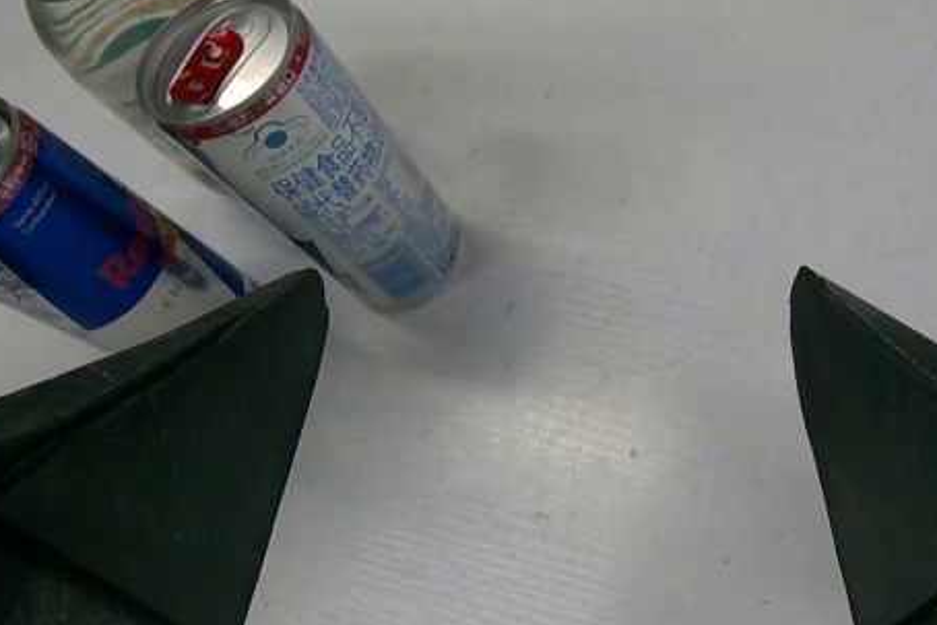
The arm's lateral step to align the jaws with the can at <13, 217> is 16 cm left.
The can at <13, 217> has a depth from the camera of 23 cm.
